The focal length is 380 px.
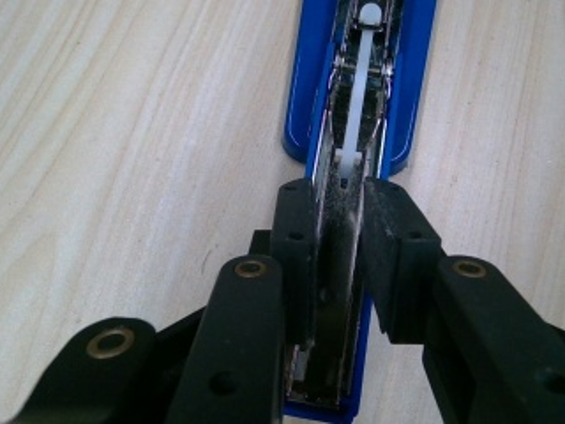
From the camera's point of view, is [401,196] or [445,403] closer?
[445,403]

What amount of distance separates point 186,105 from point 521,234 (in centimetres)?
14.2

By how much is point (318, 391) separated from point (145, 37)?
0.514 ft

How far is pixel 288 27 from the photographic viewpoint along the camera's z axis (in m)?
0.167

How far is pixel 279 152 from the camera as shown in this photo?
15.3 centimetres

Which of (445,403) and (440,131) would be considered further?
(440,131)

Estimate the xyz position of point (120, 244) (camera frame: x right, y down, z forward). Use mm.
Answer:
(-59, 12, 147)

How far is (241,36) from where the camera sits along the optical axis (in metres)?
0.167

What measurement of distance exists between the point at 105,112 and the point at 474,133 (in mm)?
151

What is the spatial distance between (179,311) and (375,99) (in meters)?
0.099

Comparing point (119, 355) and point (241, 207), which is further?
point (241, 207)

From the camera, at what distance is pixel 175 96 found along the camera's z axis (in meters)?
0.162

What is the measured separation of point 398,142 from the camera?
0.455 feet

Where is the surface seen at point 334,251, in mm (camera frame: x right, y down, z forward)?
(14, 11, 102)

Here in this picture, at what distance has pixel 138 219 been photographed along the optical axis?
149 millimetres

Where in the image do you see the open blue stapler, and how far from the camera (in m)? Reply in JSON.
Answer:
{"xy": [354, 98], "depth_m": 0.122}

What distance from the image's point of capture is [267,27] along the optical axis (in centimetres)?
16.8

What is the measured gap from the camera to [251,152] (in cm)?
15.3
